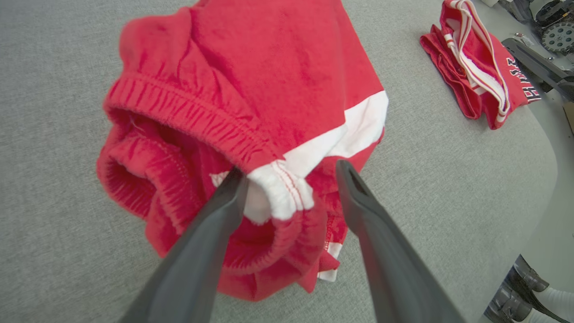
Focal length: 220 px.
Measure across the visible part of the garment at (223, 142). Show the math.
Real size ≈ 14.0 cm
Edge pixels: (110, 130), (367, 158)
Size in the image = √((367 − 110)² + (158 − 130)²) = 259 px
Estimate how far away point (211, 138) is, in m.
0.08
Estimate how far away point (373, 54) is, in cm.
26.2
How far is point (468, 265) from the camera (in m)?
0.20
